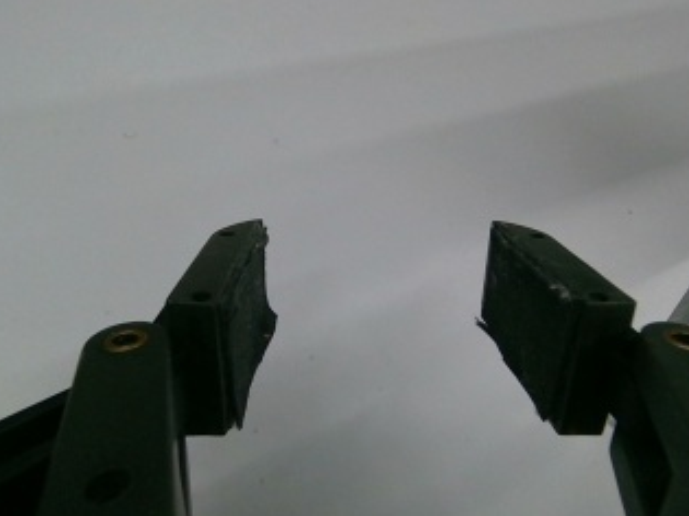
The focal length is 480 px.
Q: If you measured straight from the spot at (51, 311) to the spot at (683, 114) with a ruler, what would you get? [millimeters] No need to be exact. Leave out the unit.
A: 342
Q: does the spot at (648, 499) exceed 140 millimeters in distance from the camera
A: no
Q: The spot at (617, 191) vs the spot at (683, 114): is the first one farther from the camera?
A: no
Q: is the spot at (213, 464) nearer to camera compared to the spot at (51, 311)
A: yes
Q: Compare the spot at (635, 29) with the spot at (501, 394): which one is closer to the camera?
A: spot at (501, 394)
